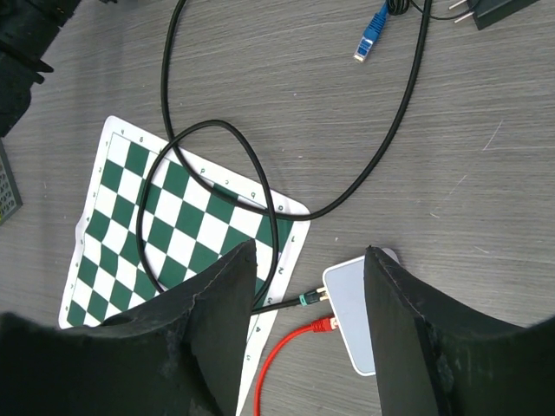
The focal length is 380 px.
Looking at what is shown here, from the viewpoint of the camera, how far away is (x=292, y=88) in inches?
15.23

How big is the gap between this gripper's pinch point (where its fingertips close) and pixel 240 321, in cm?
4.0

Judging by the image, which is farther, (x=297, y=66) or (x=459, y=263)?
(x=297, y=66)

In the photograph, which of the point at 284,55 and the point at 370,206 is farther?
the point at 284,55

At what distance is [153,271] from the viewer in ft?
1.619

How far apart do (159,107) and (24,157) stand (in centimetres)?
30.1

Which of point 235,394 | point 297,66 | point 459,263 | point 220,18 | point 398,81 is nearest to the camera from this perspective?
point 235,394

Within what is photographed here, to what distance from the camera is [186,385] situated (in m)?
0.073

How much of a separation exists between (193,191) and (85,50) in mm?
282

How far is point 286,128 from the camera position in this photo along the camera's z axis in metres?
0.392

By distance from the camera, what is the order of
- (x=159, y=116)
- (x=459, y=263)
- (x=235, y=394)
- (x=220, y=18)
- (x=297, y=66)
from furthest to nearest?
1. (x=159, y=116)
2. (x=220, y=18)
3. (x=297, y=66)
4. (x=459, y=263)
5. (x=235, y=394)

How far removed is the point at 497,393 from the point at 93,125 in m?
0.593

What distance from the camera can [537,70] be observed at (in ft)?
0.904

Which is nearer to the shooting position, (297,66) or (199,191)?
(297,66)

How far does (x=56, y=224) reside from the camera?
598 millimetres

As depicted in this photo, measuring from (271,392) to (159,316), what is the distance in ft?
1.243

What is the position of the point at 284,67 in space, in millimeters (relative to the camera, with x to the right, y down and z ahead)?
(8, -147, 391)

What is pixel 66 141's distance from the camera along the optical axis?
1.901ft

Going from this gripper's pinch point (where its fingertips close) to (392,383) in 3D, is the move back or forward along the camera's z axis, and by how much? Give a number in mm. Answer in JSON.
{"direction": "back", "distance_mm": 58}

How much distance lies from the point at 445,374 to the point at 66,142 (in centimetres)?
63.4

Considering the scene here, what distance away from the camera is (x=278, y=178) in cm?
39.8

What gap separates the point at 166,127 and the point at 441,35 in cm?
32.4

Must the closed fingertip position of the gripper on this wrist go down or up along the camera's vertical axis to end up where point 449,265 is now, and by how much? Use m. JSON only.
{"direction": "down", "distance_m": 0.033}

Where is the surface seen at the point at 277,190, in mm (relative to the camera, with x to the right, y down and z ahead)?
(0, -19, 400)

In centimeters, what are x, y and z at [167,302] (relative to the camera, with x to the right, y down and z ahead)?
(-2.5, 2.2, 8.9)

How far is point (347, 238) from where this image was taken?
361 millimetres

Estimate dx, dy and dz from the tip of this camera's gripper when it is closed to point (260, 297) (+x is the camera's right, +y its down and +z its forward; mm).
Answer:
(-28, 74, 234)
